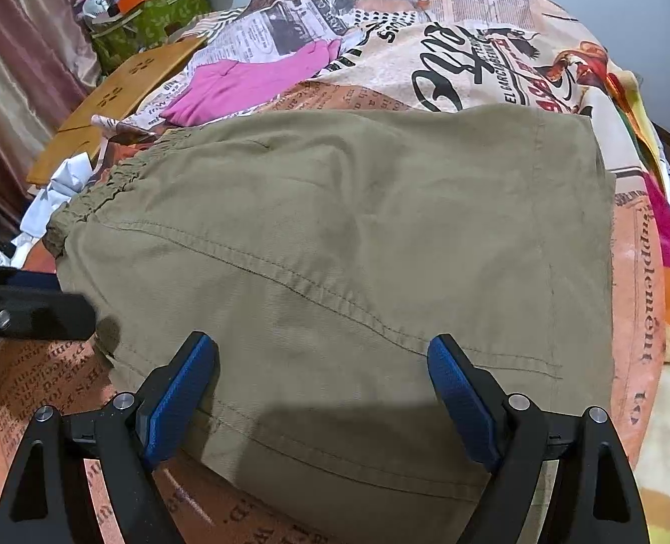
The depth of the surface at (99, 335) is 0.109 m.
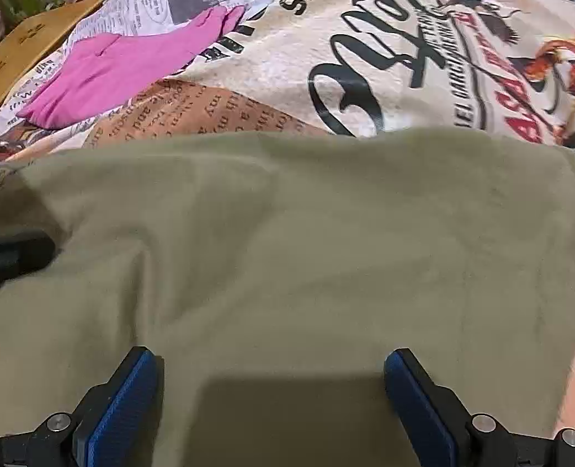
The depth of the surface at (360, 327) is 0.129 m.
